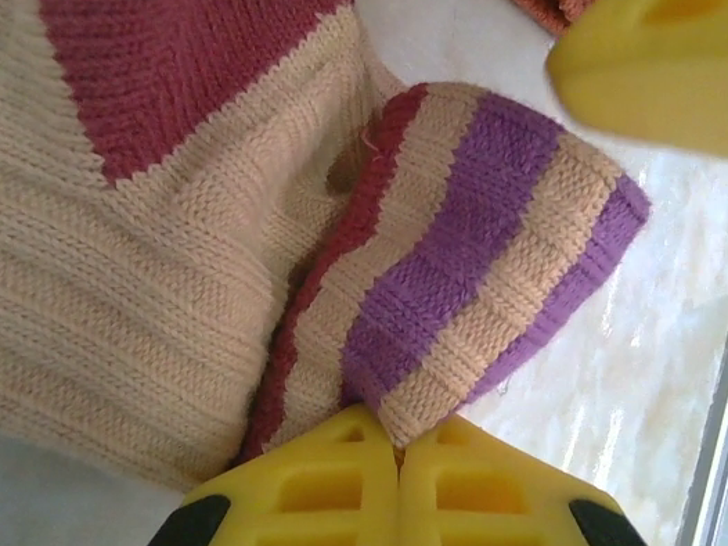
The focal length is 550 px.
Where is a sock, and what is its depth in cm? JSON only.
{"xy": [485, 222], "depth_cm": 7.7}
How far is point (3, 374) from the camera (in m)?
0.073
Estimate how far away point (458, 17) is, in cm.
12.5
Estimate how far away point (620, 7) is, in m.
0.051
